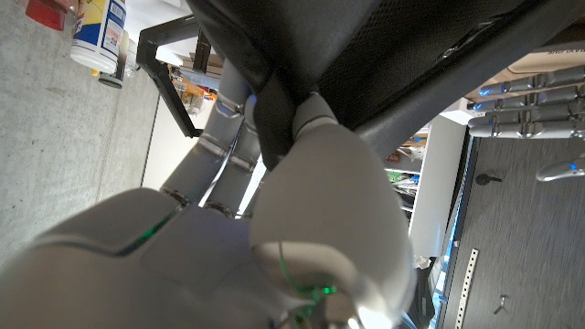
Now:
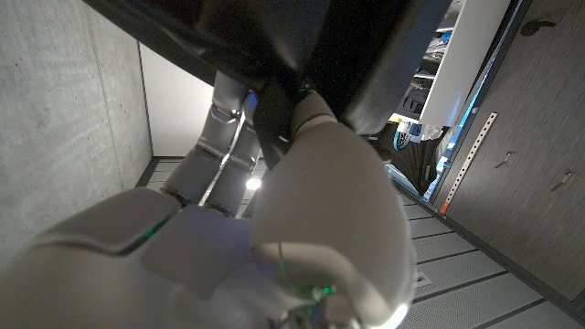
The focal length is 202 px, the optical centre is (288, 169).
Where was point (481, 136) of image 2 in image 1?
[469, 272]
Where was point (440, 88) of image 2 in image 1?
[419, 217]
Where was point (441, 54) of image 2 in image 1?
[414, 191]
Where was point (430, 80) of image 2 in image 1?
[410, 212]
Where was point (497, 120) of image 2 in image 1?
[480, 257]
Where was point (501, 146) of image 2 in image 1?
[492, 287]
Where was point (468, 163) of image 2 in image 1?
[464, 301]
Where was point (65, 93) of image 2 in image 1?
[51, 221]
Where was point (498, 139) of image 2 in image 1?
[487, 278]
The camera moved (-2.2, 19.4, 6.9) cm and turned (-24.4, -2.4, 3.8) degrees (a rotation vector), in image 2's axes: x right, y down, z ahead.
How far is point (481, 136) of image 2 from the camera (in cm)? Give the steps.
Match in image 1: (469, 272)
Lens distortion: small, but non-square pixels can throw off triangulation
Estimated depth ≈ 169.5 cm
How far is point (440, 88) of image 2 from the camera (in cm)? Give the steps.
Match in image 1: (419, 217)
Lens distortion: small, but non-square pixels can throw off triangulation
Estimated depth ≈ 161.3 cm
